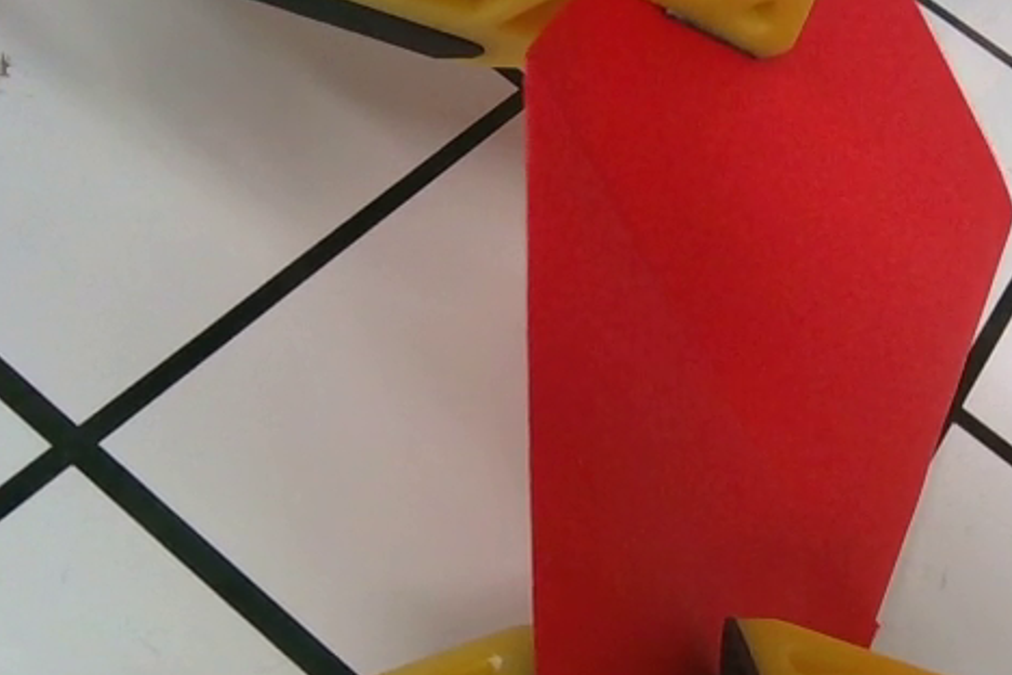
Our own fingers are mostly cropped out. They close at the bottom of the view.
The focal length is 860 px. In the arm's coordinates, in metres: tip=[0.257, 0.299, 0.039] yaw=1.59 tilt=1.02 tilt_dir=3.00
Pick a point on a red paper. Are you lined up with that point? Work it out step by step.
Red paper: pixel (766, 236)
Where the gripper would land, going straight down: (647, 668)
Gap right in the picture ~ 0.011 m
Gap up in the picture ~ 0.047 m
Picture right, in the arm's axes = (cos(yaw), sin(yaw)) = (cos(1.59), sin(1.59)) = (-0.019, 1.000)
Picture up, in the arm's axes = (-sin(yaw), cos(yaw)) = (-1.000, -0.019)
Move = gap right * picture right + gap up * picture up = 0.011 * (-0.019, 1.000) + 0.047 * (-1.000, -0.019) = (-0.047, 0.010) m
Goal = tip + move = (0.257, 0.299) + (-0.047, 0.010) = (0.210, 0.309) m
Distance to move = sqrt((-0.047)**2 + 0.010**2) = 0.048 m
Lined up (within 0.02 m)? 0.048 >= 0.02, so no
